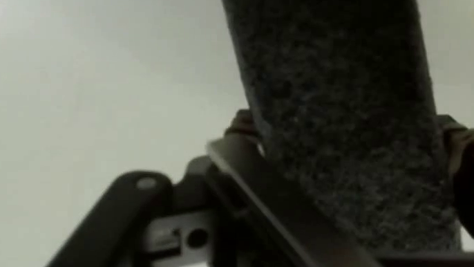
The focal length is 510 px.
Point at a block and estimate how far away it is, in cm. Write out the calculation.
Position in the image: (323, 25)
Edge pixels: (243, 83), (425, 49)
Size in the image = √((425 - 243)² + (83 - 49)²) = 185 px
Real size ≈ 5.0 cm
Distance from the camera = focal length · real size / size in the image = 510 · 5.0 / 185 = 13.8 cm
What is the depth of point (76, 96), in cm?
26.0
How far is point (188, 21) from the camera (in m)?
0.241
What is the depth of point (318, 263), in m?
0.082
